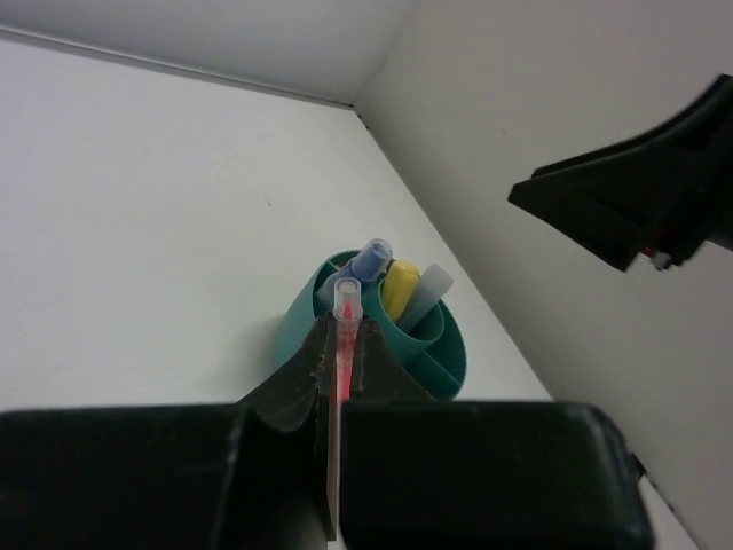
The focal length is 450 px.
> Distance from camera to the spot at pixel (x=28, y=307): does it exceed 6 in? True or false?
True
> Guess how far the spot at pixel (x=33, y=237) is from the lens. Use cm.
The spot at pixel (x=33, y=237) sits about 33.8 cm away.
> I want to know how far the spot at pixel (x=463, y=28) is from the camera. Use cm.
The camera is 69.8 cm from the spot at pixel (x=463, y=28).
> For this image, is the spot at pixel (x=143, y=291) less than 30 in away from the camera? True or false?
True
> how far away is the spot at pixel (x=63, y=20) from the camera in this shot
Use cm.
About 51.0 cm.
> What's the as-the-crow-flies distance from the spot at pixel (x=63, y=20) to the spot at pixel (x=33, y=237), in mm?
329 mm or so.
